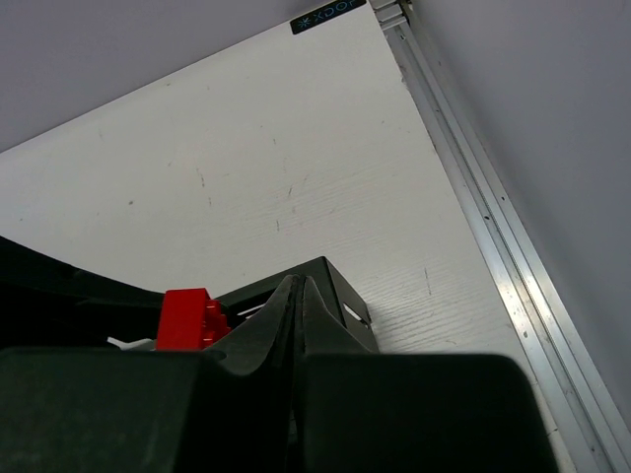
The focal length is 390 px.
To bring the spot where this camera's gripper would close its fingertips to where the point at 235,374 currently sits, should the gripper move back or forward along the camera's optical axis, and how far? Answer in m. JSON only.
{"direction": "back", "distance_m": 0.107}

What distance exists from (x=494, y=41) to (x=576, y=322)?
0.834 feet

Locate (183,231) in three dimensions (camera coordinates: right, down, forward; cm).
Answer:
(-16.3, -1.4, 47.5)

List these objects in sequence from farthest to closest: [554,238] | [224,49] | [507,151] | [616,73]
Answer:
1. [224,49]
2. [507,151]
3. [554,238]
4. [616,73]

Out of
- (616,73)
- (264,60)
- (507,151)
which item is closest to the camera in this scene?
(616,73)

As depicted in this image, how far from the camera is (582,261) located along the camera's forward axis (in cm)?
29.8

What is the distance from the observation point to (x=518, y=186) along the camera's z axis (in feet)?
1.232

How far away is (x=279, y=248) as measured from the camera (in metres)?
0.423

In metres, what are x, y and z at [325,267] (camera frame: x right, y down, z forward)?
(0.007, 0.016, 0.253)

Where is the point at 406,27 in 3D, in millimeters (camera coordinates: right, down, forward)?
(124, -293, 521)

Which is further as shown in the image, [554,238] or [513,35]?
[554,238]

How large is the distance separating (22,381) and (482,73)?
1.404 feet

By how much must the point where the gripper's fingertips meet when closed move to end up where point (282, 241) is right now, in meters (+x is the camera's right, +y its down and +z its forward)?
(-0.030, -0.017, 0.276)

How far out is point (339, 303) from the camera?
243 mm

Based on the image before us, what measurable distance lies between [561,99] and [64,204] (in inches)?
24.45

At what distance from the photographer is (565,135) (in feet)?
0.870

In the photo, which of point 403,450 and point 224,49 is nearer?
point 403,450

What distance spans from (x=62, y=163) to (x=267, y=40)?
1.229 feet

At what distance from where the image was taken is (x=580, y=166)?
0.851ft

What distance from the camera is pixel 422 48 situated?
49.9 centimetres

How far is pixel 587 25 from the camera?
210 millimetres

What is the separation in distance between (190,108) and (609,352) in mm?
562

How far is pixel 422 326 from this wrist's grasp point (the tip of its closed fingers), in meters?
0.228

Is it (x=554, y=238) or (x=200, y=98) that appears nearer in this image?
(x=554, y=238)

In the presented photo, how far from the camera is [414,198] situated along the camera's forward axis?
39.6cm

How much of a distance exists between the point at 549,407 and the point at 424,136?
28.1 cm

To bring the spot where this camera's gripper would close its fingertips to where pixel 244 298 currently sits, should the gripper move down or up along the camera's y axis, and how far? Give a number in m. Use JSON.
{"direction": "down", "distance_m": 0.021}
